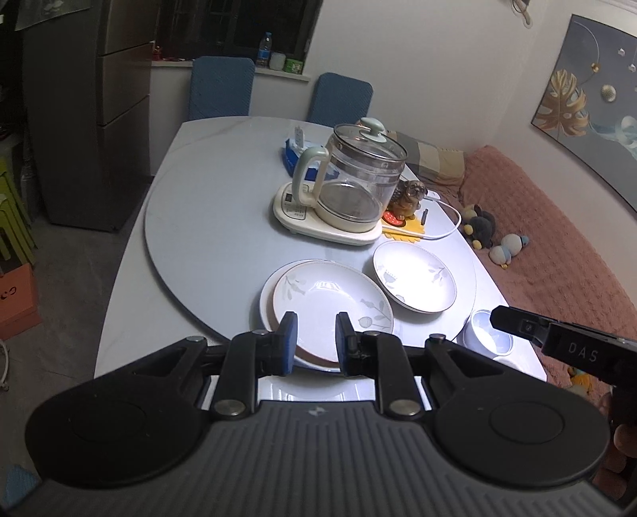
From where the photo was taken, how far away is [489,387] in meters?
0.061

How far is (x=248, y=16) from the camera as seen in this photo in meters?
1.320

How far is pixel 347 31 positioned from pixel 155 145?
140.2 cm

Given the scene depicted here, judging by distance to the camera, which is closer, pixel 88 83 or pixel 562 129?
pixel 88 83

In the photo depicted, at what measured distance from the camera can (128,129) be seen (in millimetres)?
1278

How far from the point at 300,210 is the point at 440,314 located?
346 millimetres

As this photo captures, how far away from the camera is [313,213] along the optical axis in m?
0.606

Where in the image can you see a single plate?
(414, 276)

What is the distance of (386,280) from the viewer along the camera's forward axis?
0.560m

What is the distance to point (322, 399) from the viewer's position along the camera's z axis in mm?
372

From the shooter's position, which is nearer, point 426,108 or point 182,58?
point 182,58

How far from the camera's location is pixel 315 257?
0.567m

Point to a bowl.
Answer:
(488, 332)

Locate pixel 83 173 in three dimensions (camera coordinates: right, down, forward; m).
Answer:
(-1.204, -0.389, 1.144)

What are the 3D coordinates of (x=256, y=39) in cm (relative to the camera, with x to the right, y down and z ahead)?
(-37.0, -125.2, 143.2)

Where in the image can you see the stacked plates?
[335, 306]

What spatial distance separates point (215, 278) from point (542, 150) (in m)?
2.146

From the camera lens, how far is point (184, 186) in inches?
25.18

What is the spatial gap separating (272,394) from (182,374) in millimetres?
345

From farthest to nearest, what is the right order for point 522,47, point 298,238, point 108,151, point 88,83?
point 522,47 > point 108,151 > point 88,83 > point 298,238
